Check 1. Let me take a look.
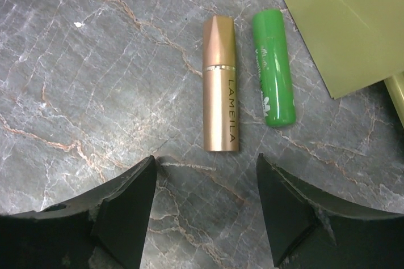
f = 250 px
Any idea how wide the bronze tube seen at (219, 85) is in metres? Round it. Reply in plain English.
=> Looks like 0.02 m.
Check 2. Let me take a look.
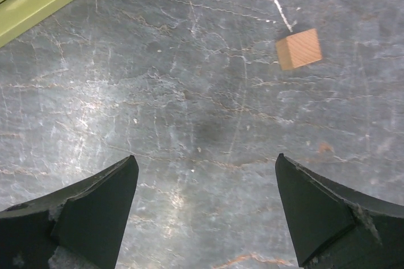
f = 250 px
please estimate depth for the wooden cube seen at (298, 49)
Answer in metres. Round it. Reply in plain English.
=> Somewhere near 0.23 m.
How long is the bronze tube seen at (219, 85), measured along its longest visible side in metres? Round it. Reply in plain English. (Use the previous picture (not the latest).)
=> That's around 0.08 m.
